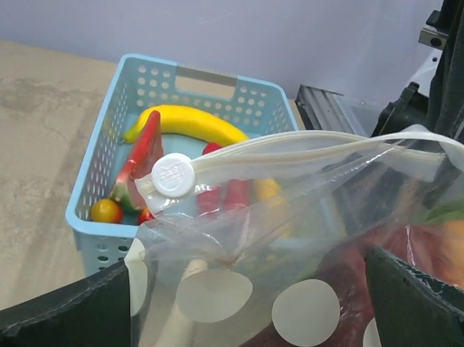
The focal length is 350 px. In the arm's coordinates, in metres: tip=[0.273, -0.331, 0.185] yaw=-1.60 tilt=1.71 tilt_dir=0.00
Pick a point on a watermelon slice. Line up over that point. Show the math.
Watermelon slice: at (141, 152)
Spot straight below the gripper: (260, 254)
Gap right in the image: about -0.100 m
Gap up in the image: about 0.194 m
Image right, in the arm's axes = (cos(yaw), sin(yaw)) = (cos(-1.60), sin(-1.60)) = (-0.029, -1.000)
Image up, in the arm's axes = (-sin(yaw), cos(yaw)) = (1.000, -0.029)
Move = gap right * image right + gap up * image up = -0.100 * (-0.029, -1.000) + 0.194 * (1.000, -0.029) = (0.197, 0.094) m
Goal = tip + move = (0.273, -0.331) + (0.197, 0.094) = (0.470, -0.237) m
Length of the move = sqrt(0.197^2 + 0.094^2) = 0.218 m
Already lined up (within 0.02 m)? 0.218 >= 0.02, so no
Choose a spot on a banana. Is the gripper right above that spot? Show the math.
Banana: at (198, 120)
Spot straight below the gripper: (260, 254)
Gap right in the image: about -0.062 m
Gap up in the image: about 0.320 m
Image right, in the arm's axes = (cos(yaw), sin(yaw)) = (cos(-1.60), sin(-1.60)) = (-0.029, -1.000)
Image up, in the arm's axes = (-sin(yaw), cos(yaw)) = (1.000, -0.029)
Move = gap right * image right + gap up * image up = -0.062 * (-0.029, -1.000) + 0.320 * (1.000, -0.029) = (0.322, 0.053) m
Goal = tip + move = (0.273, -0.331) + (0.322, 0.053) = (0.595, -0.278) m
Length of the move = sqrt(0.322^2 + 0.053^2) = 0.326 m
Lined up (within 0.02 m)? 0.326 >= 0.02, so no
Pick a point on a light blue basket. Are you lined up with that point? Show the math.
Light blue basket: at (248, 98)
Spot straight below the gripper: (260, 254)
Gap right in the image: about -0.004 m
Gap up in the image: about 0.369 m
Image right, in the arm's axes = (cos(yaw), sin(yaw)) = (cos(-1.60), sin(-1.60)) = (-0.029, -1.000)
Image up, in the arm's axes = (-sin(yaw), cos(yaw)) = (1.000, -0.029)
Move = gap right * image right + gap up * image up = -0.004 * (-0.029, -1.000) + 0.369 * (1.000, -0.029) = (0.369, -0.007) m
Goal = tip + move = (0.273, -0.331) + (0.369, -0.007) = (0.642, -0.338) m
Length of the move = sqrt(0.369^2 + (-0.007)^2) = 0.369 m
Lined up (within 0.02 m)? 0.369 >= 0.02, so no
